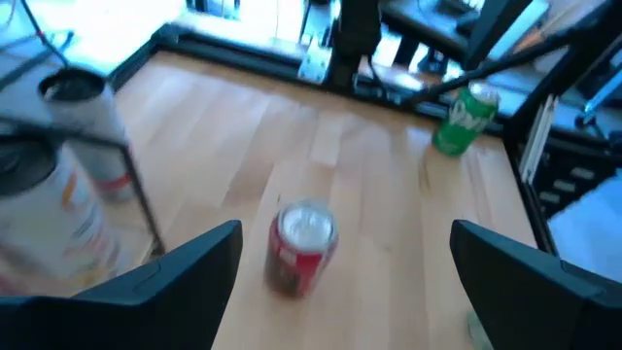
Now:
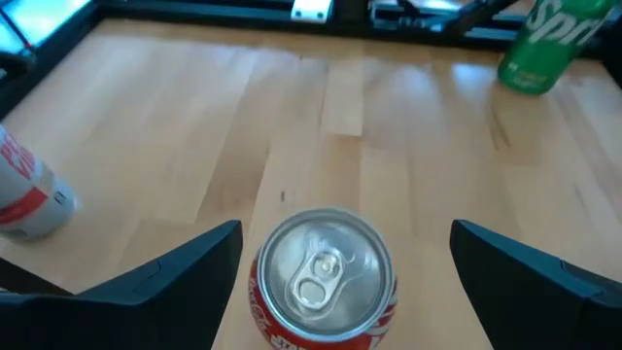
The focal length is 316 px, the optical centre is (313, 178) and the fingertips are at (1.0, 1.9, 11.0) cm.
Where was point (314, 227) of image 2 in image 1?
[301, 211]
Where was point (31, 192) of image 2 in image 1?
[125, 175]
